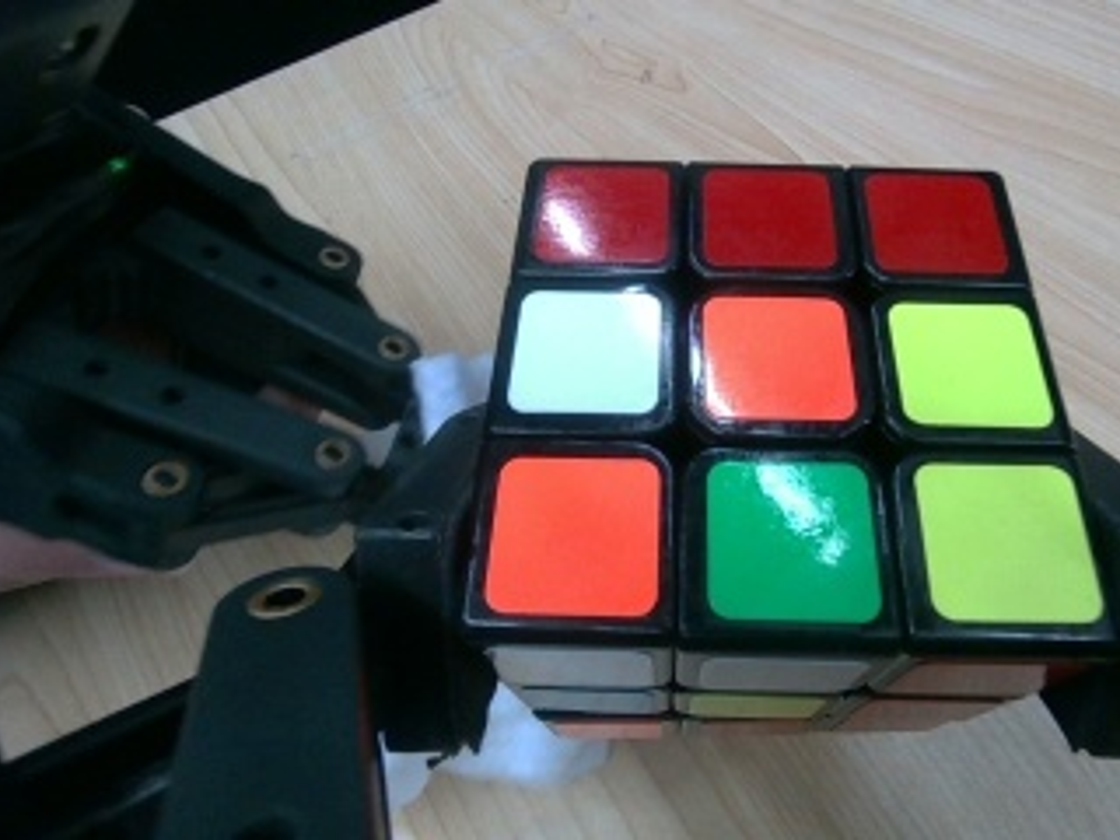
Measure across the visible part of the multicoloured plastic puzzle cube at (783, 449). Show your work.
Actual size ≈ 4.8 cm
Endpoints: (488, 449), (1069, 449)
Size in pixels = 1069 - 488 = 581 px
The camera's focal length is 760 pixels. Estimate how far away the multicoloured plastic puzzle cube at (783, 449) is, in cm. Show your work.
Depth = focal length · actual size / size in pixels = 760 · 4.8 / 581 = 6.3 cm
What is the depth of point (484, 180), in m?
0.291
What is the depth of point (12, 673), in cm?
19.0
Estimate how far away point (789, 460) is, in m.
0.062
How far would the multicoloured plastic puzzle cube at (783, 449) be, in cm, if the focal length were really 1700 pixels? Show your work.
Depth = focal length · actual size / size in pixels = 1700 · 4.8 / 581 = 14.0 cm
